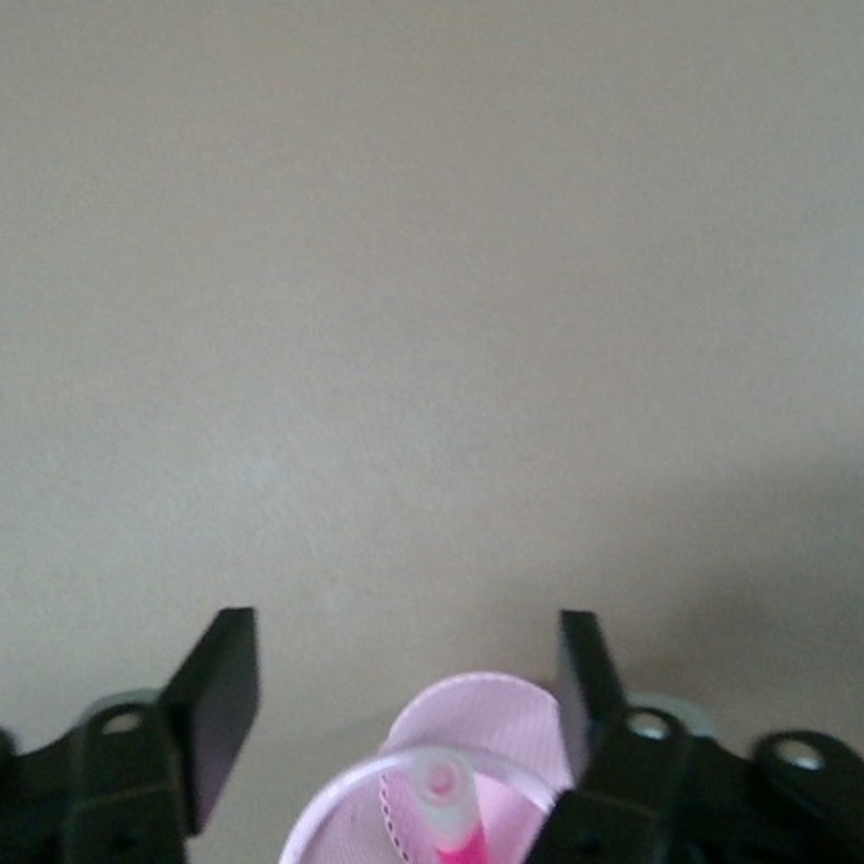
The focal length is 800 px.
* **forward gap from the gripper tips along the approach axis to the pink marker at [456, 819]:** 4cm
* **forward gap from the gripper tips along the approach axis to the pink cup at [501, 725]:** 9cm
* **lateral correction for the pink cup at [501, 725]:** right
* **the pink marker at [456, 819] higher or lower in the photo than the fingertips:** lower
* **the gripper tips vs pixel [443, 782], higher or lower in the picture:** higher
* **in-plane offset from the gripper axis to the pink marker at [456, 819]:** right 1cm, down 6cm
